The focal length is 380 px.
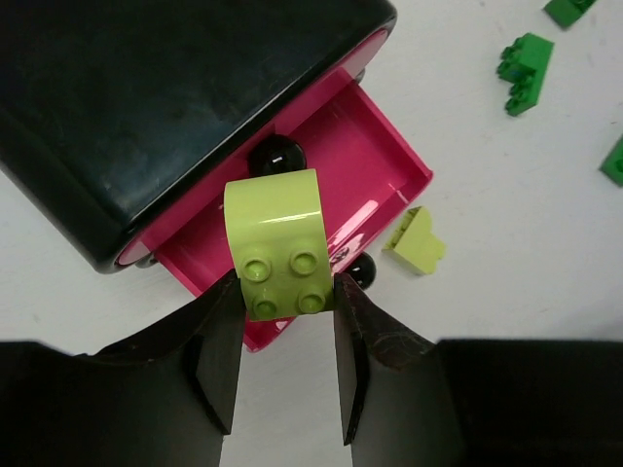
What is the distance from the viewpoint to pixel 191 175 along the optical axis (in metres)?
0.159

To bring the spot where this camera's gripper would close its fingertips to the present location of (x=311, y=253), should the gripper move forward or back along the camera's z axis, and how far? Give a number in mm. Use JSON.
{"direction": "back", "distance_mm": 20}

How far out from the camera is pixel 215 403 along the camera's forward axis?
0.319 feet

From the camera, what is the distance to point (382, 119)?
257mm

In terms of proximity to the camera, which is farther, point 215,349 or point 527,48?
point 527,48

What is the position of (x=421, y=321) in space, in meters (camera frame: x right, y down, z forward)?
(0.110, 0.079, 0.359)

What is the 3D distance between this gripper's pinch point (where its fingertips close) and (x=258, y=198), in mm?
37

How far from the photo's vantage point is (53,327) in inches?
12.61

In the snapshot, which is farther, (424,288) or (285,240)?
(424,288)

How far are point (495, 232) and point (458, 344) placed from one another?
0.377m

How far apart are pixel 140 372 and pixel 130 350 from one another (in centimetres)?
2.0

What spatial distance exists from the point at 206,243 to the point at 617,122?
43.0cm

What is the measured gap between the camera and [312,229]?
12.9 centimetres

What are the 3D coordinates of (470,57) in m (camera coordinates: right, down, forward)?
(0.165, -0.178, 0.375)

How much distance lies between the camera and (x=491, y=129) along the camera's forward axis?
0.374 metres

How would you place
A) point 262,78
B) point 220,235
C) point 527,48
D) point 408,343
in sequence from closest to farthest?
point 408,343
point 262,78
point 220,235
point 527,48

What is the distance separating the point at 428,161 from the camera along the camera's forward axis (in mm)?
366

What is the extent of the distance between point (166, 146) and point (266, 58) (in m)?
0.057

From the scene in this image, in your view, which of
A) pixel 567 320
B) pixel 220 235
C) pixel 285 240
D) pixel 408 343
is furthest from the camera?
pixel 567 320

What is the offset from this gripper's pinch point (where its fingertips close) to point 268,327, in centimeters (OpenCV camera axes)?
(-1.8, 4.2, 9.9)

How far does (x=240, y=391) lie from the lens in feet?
1.107

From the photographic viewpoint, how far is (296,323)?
346 mm

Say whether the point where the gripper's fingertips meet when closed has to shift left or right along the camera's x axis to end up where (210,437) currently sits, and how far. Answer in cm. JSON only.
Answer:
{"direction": "left", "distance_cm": 1.8}

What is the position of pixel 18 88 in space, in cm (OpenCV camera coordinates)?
(-11.5, -6.0, 15.2)

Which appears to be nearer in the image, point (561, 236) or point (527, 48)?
point (527, 48)

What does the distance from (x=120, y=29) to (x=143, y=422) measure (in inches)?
6.25

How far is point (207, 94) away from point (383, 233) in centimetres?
23.5
